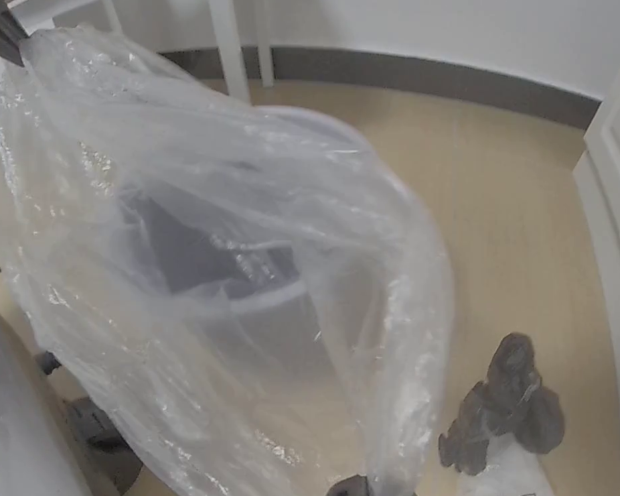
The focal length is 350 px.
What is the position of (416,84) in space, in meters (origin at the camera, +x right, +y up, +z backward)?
(0.246, 0.404, -0.790)

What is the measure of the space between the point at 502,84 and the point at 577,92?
186mm

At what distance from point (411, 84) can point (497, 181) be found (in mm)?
353

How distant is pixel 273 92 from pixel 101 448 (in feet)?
2.661

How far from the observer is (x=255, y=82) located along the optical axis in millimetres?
888

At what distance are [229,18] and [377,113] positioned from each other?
1.389ft

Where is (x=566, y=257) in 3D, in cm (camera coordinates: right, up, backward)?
(41.8, -0.3, -47.8)

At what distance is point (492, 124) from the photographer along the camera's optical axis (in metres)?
0.721

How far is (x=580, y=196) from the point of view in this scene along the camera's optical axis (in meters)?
0.558

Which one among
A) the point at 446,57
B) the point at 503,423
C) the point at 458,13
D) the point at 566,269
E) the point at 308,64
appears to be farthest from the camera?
the point at 308,64

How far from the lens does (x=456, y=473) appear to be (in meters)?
0.310

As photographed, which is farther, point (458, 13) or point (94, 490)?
point (458, 13)

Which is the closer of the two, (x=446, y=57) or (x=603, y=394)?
(x=603, y=394)

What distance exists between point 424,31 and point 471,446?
80.4 cm

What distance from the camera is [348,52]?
30.86 inches

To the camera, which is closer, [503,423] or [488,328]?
[503,423]

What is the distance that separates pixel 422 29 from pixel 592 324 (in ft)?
2.253

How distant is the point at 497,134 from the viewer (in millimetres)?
693

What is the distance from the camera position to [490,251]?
0.497m

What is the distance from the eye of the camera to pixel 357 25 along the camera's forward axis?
73.2 centimetres

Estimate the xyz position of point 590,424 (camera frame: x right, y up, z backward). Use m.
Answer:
(0.354, -0.216, -0.313)

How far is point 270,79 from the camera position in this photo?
857 mm

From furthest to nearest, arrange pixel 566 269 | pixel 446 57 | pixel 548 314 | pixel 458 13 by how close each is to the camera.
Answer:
pixel 446 57
pixel 458 13
pixel 566 269
pixel 548 314
